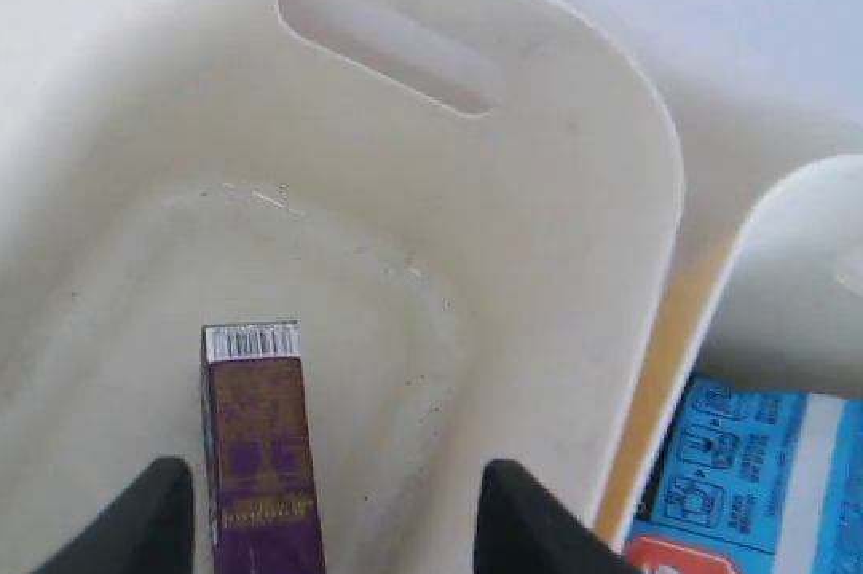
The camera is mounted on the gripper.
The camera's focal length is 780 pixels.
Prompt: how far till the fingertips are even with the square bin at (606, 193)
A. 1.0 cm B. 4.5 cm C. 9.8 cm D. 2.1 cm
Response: C

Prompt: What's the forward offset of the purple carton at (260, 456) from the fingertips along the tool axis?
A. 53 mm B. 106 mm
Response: B

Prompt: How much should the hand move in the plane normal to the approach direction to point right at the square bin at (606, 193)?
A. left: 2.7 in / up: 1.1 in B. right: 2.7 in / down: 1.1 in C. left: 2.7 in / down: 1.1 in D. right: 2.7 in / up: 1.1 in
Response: D

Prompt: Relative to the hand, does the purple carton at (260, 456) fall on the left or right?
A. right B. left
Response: B

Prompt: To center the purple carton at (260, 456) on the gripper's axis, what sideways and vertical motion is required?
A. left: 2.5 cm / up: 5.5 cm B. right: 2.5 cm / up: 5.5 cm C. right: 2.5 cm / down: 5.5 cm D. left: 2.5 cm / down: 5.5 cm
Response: D

